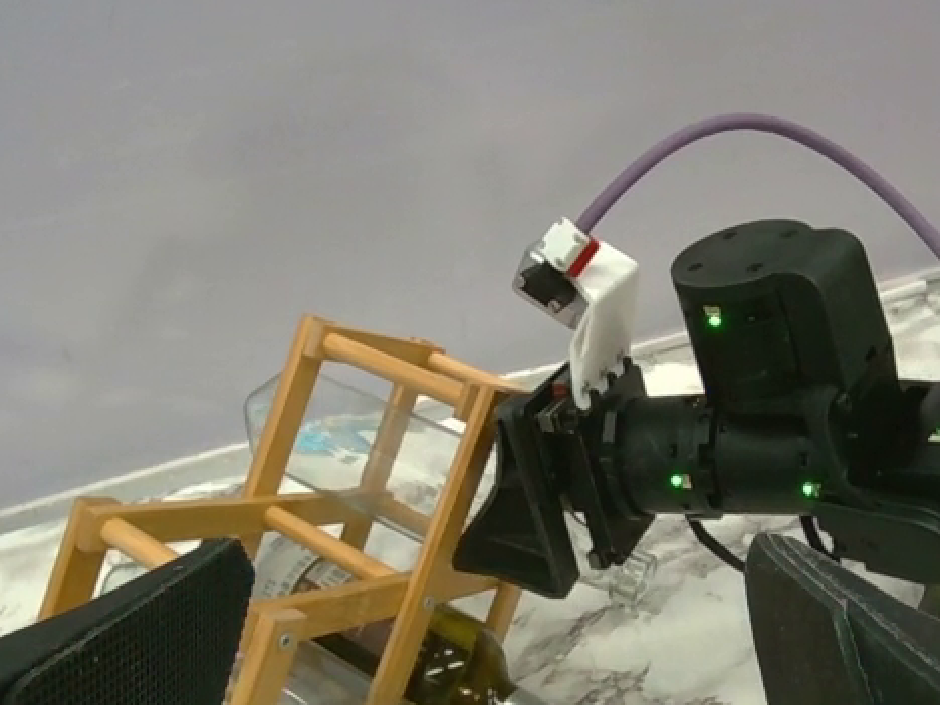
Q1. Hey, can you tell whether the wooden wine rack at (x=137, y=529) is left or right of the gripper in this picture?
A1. Left

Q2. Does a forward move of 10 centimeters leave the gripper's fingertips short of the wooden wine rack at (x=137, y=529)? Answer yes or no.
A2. Yes

